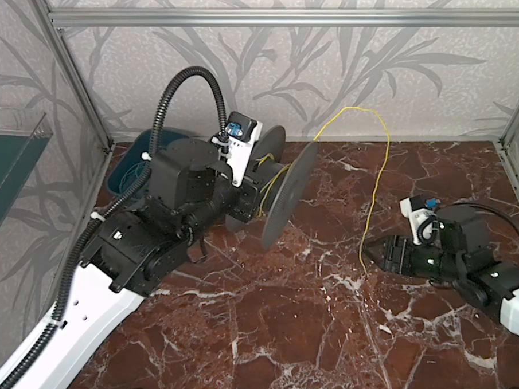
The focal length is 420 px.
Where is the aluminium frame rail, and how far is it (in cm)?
(61, 20), 95.9 cm
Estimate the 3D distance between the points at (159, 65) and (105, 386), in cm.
74.3
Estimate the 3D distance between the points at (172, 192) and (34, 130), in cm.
45.9
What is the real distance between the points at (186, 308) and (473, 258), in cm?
59.4
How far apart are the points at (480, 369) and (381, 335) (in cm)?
19.9
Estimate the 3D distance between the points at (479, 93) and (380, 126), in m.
0.280
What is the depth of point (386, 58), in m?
1.082
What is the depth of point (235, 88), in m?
1.144
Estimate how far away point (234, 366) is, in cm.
83.9
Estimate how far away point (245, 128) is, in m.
0.528
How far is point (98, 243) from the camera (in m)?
0.439
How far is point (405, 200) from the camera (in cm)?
77.9
